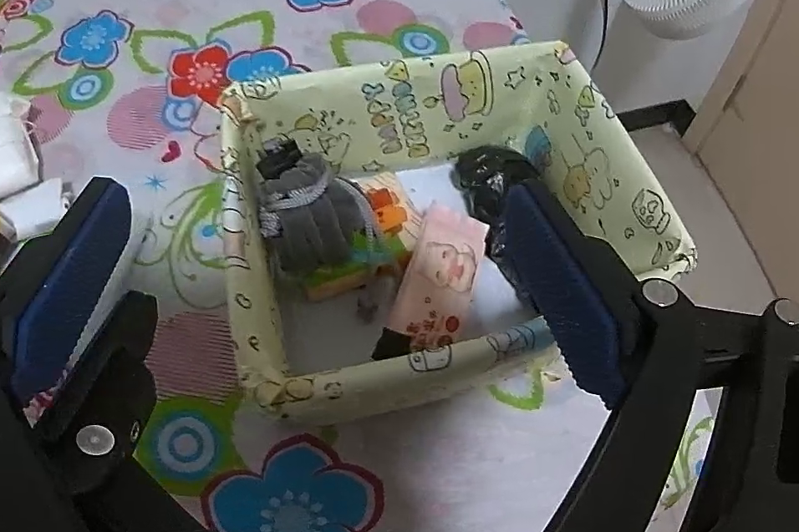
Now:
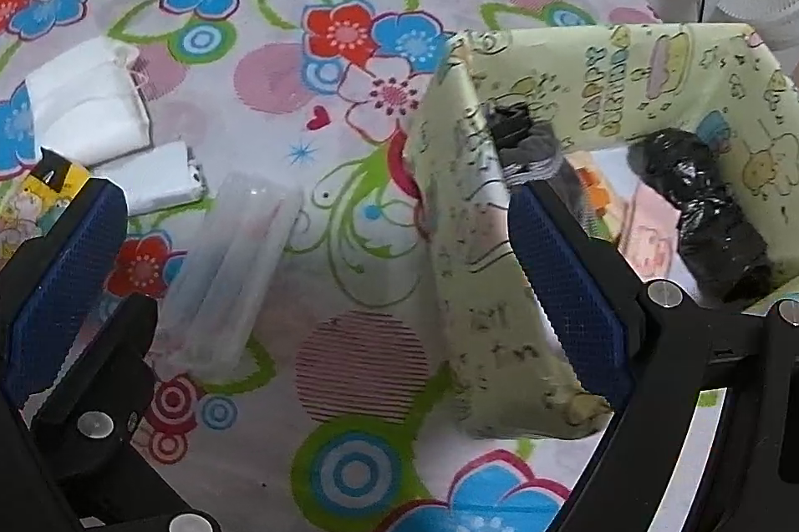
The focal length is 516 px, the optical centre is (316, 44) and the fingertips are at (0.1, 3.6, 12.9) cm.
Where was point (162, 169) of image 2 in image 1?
[43, 202]
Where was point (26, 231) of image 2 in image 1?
out of view
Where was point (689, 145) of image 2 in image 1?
[502, 162]
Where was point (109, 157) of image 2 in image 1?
[9, 193]
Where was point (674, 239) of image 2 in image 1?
[480, 252]
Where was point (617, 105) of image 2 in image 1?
[417, 130]
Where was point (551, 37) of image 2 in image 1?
[322, 79]
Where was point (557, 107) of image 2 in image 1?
[349, 137]
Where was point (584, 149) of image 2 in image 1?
[391, 170]
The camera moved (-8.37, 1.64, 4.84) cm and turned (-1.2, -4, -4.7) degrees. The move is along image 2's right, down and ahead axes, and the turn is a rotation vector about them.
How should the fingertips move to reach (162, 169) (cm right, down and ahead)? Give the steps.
Same point in image 1: (43, 202)
Lens distortion: too large to triangulate
Depth ≈ 25.7 cm
Right of the camera ≈ -8.1 cm
Down from the camera ≈ 6.6 cm
Offset = (right, down, depth) - fingertips = (-8.1, 6.6, 25.7) - (0.1, 3.6, 12.9) = (-8.2, 3.0, 12.8) cm
Is that point where the fingertips would close? no
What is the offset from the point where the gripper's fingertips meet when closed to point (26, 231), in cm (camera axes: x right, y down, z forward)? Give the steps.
Same point in image 1: out of view, so can't triangulate
Depth ≈ 21.1 cm
Right of the camera ≈ -14.1 cm
Down from the camera ≈ 9.1 cm
Offset = (right, down, depth) - fingertips = (-14.1, 9.1, 21.1) - (0.1, 3.6, 12.9) = (-14.2, 5.5, 8.2) cm
Is that point where the fingertips would close? no
